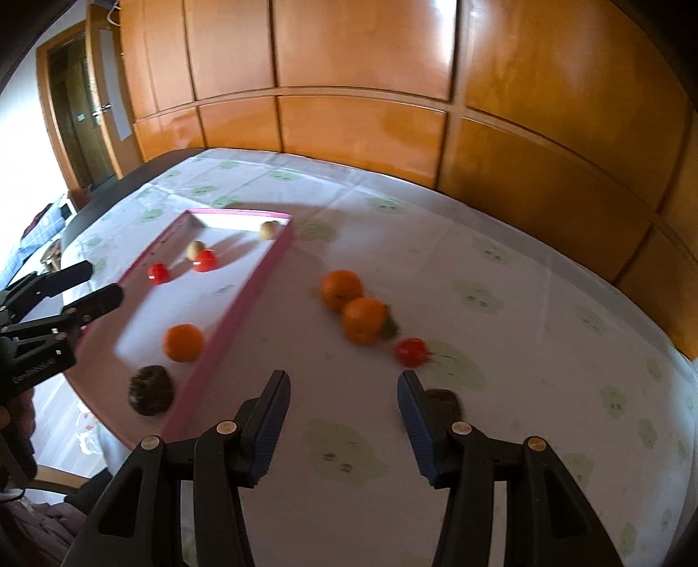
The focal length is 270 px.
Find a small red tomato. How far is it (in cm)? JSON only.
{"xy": [413, 353], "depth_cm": 21.3}
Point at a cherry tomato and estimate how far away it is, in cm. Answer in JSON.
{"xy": [204, 261], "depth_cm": 27.5}
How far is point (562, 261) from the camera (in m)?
0.315
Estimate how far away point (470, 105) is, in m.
0.287
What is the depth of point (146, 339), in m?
0.231
